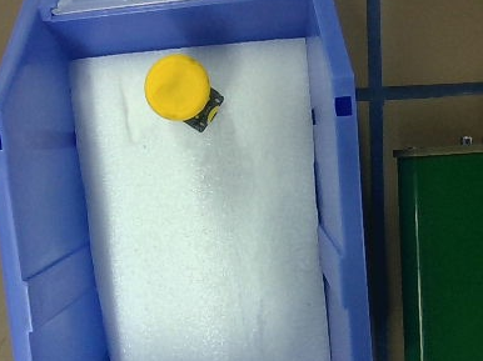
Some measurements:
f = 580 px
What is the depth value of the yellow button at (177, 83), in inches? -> Approximately 13.2 inches
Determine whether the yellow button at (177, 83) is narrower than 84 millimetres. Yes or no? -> Yes
